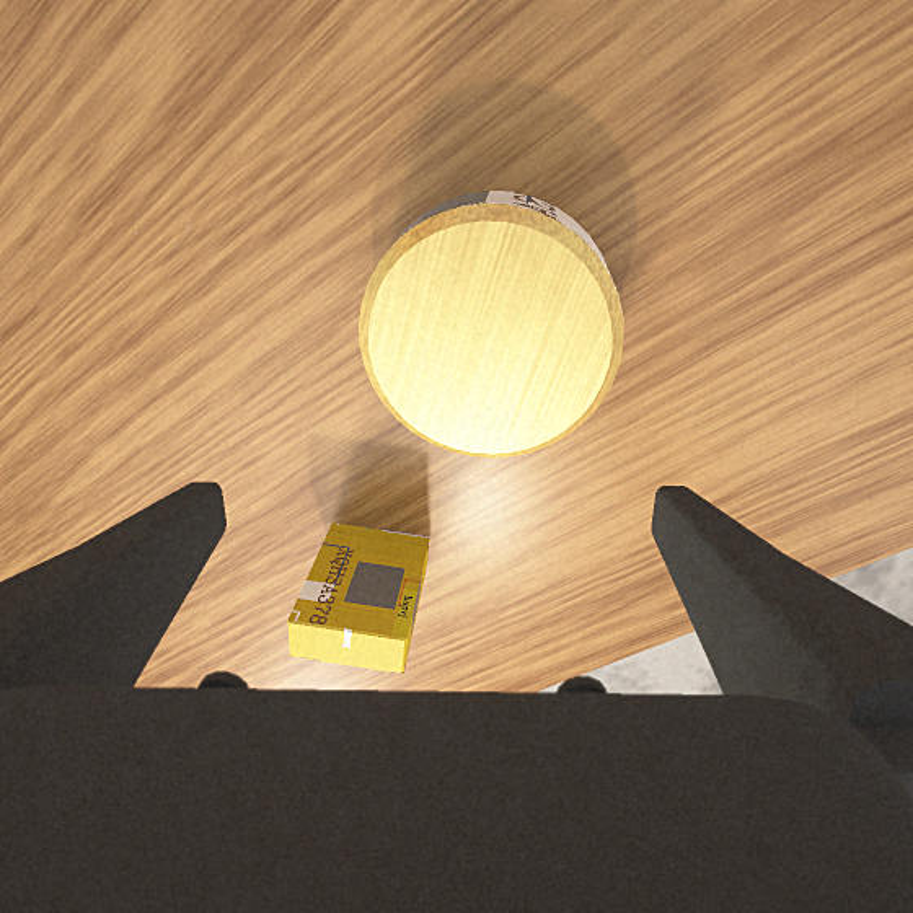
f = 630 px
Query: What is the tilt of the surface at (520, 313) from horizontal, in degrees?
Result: 0°
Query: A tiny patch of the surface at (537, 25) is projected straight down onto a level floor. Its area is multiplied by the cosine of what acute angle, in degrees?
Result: 0°
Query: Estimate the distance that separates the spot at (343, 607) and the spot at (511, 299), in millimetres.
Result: 131 mm
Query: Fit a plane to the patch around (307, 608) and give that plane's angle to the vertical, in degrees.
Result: 0°
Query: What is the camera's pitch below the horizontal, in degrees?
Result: 59°
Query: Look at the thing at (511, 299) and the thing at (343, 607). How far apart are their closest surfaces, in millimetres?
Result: 64 mm
